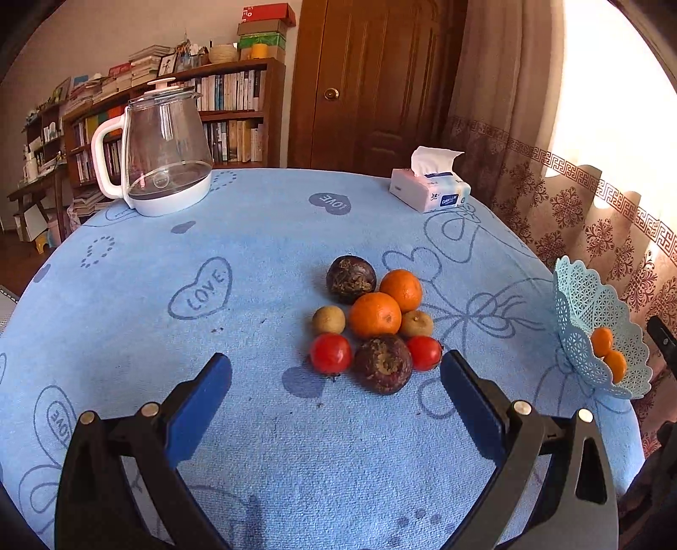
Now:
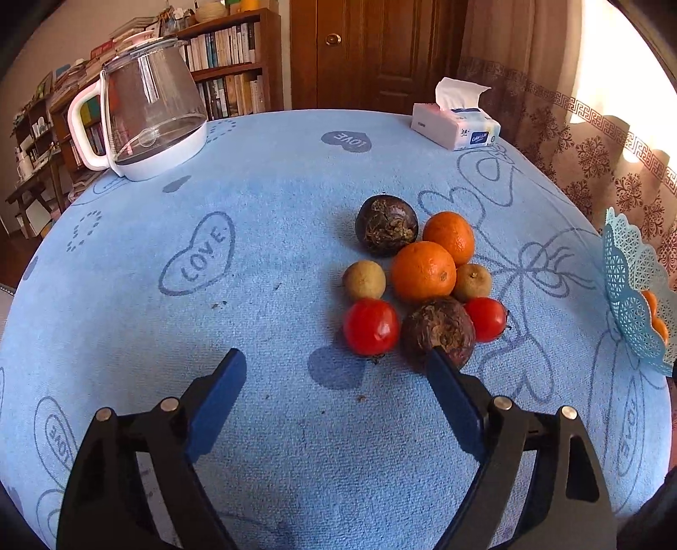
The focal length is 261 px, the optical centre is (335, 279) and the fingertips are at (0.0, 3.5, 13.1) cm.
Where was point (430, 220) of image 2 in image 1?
[386, 276]
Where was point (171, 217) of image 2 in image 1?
[179, 255]
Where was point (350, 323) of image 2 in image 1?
[315, 349]
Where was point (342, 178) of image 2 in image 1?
[320, 238]
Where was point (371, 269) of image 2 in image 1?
[333, 312]
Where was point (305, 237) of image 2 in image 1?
[287, 285]
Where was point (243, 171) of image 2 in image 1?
[240, 224]
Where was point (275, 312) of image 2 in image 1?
[260, 339]
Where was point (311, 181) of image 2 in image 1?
[295, 239]
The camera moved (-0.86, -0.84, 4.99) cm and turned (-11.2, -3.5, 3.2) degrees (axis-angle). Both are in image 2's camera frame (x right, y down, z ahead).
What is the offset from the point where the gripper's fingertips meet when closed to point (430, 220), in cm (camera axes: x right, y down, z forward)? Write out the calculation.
Same point in image 1: (386, 276)
Lens distortion: too large to triangulate
Depth by eye ≈ 16.3 cm
Right of the camera ≈ 6.4 cm
Down from the camera ≈ -3.9 cm
Offset = (right, down, depth) − fingertips = (6.4, -3.9, 16.3) − (0.0, 3.5, 13.1) = (6.4, -7.4, 3.2) cm
Between the fingers? no
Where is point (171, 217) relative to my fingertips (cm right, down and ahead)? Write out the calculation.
Same point in image 1: (179, 255)
Lens distortion: too large to triangulate
Depth by eye ≈ 19.9 cm
Right of the camera ≈ -15.0 cm
Down from the camera ≈ -5.7 cm
Offset = (right, down, depth) − fingertips = (-15.0, -5.7, 19.9) − (0.0, 3.5, 13.1) = (-15.0, -9.2, 6.8) cm
Between the fingers? no
